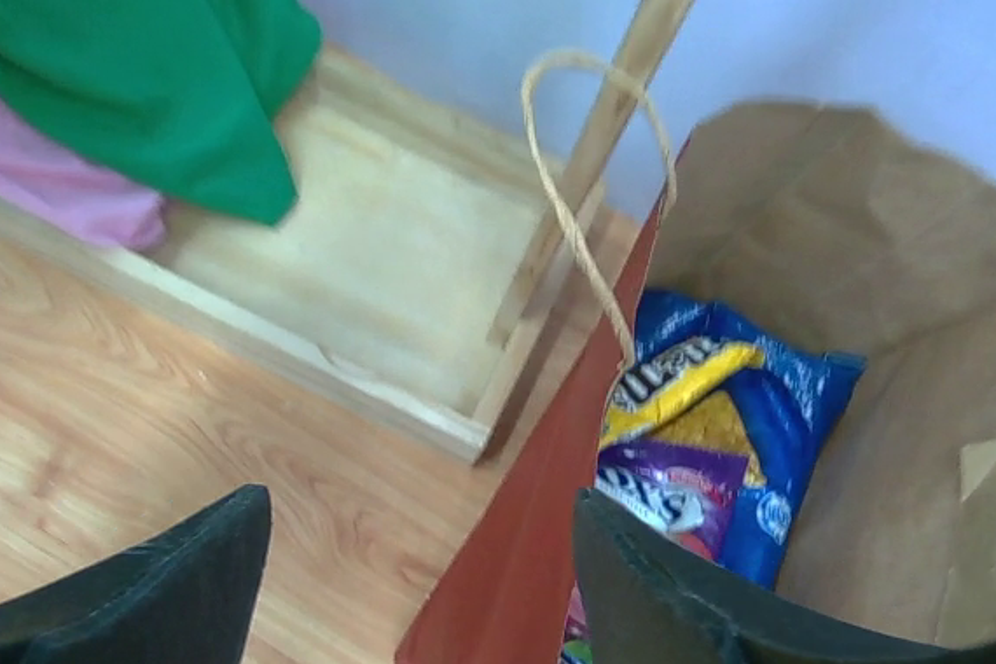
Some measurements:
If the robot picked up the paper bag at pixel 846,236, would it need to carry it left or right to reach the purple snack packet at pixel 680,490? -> Left.
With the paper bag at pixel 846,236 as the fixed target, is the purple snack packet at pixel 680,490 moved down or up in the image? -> Up.
